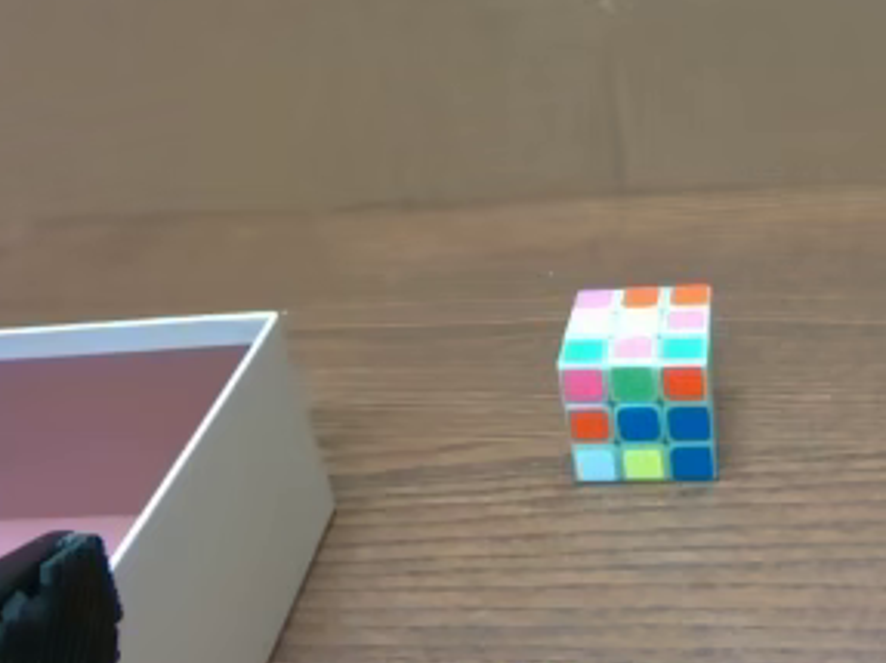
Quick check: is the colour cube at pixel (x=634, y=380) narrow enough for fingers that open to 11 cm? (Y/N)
Y

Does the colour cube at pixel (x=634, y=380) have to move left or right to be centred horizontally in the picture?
left

